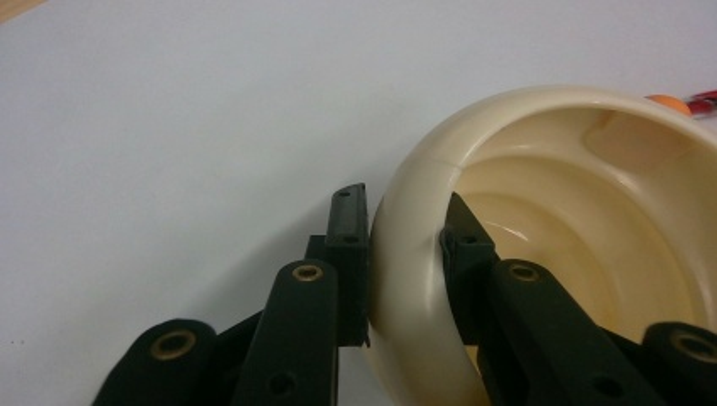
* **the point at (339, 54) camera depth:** 0.217 metres.
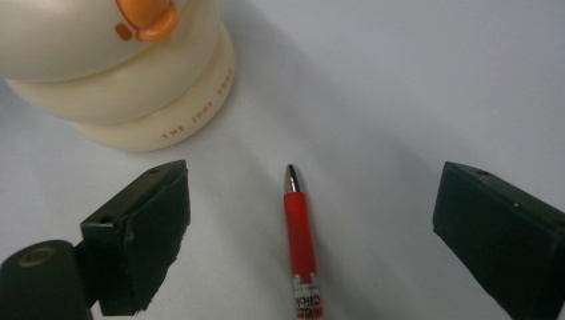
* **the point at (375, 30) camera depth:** 0.187 metres.
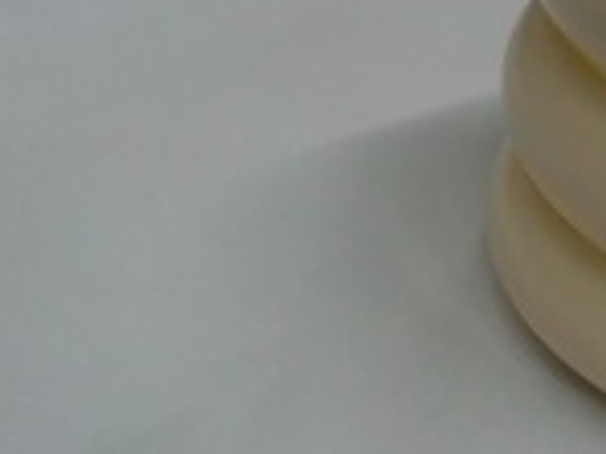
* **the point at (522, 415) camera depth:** 0.177 metres.
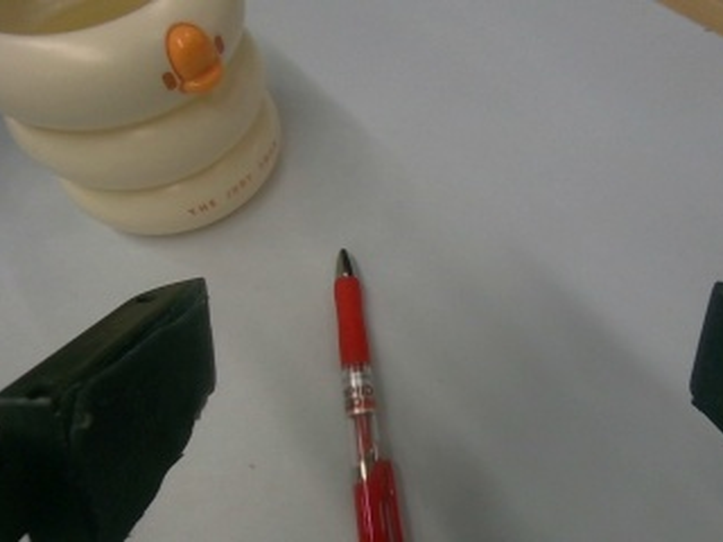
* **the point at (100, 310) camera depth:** 0.221 metres.
